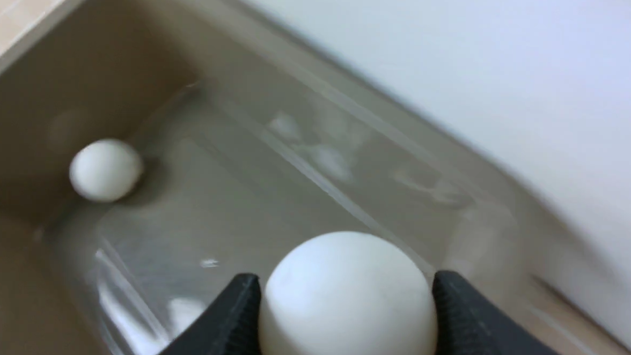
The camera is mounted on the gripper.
How far is point [88, 110] from where the picture was taken in mm? Roughly is fine. -> 329 mm
How far is point [565, 34] from where the picture was taken in mm? Roughly is fine. -> 113 mm
How far is point [356, 157] from where the picture was taken in mm? Roughly is fine. -> 262 mm
How far is point [339, 289] from where the picture was taken in mm? Roughly is fine. -> 94 mm
